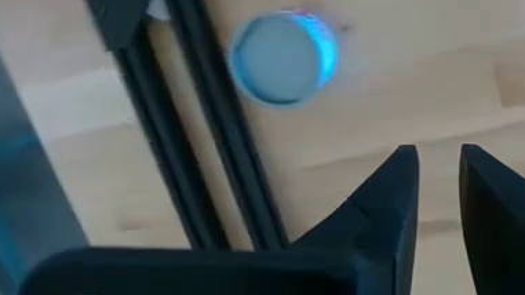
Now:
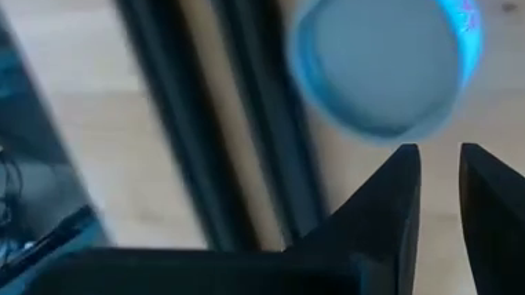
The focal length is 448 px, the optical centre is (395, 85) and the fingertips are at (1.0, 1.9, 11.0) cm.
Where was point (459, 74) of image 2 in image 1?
[320, 67]
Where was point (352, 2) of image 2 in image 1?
[262, 34]
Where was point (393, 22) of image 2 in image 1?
[284, 41]
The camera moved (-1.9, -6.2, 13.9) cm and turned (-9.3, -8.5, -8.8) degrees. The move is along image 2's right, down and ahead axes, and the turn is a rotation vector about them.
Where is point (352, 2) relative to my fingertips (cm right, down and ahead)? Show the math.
Match in image 1: (262, 34)
Lens distortion: small
With the camera's turn undone = (262, 34) rotated by (9.3, 8.5, 8.8) degrees = (343, -54)
Disparity in y = -54 - 2 = -56 px
Pixels from centre = -54 - 85 = -139 px
Depth = (focal length × move down - pixels from centre × move ahead) / disparity = (448 × (-6.2) - (-139) × 13.9) / (-56) = (-2777.6 - (-1932.1)) / (-56) = -845.5 / (-56) = 15.1 cm
Right of the camera = (x - centre x) × depth / focal length = (352 - 395) × 15.1 / 448 = -1.4 cm
Down from the camera = (y - centre y) × depth / focal length = (2 - 85) × 15.1 / 448 = -2.8 cm
Offset = (right, down, depth) - fingertips = (-1.4, -2.8, 15.1) - (1.0, 1.9, 11.0) = (-2.4, -4.7, 4.1) cm
Between the fingers? no
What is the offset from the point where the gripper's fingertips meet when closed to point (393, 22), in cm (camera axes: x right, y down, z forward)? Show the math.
Match in image 1: (284, 41)
Lens distortion: small
With the camera's turn undone = (284, 41) rotated by (9.3, 8.5, 8.8) degrees = (364, -44)
Disparity in y = -44 - 22 = -66 px
Pixels from centre = -44 - 85 = -129 px
Depth = (focal length × move down - pixels from centre × move ahead) / disparity = (448 × (-6.2) - (-129) × 13.9) / (-66) = (-2777.6 - (-1793.1)) / (-66) = -984.5 / (-66) = 14.9 cm
Right of the camera = (x - centre x) × depth / focal length = (393 - 395) × 14.9 / 448 = -0.1 cm
Down from the camera = (y - centre y) × depth / focal length = (22 - 85) × 14.9 / 448 = -2.1 cm
Offset = (right, down, depth) - fingertips = (-0.1, -2.1, 14.9) - (1.0, 1.9, 11.0) = (-1.1, -4.0, 3.9) cm
Between the fingers? no
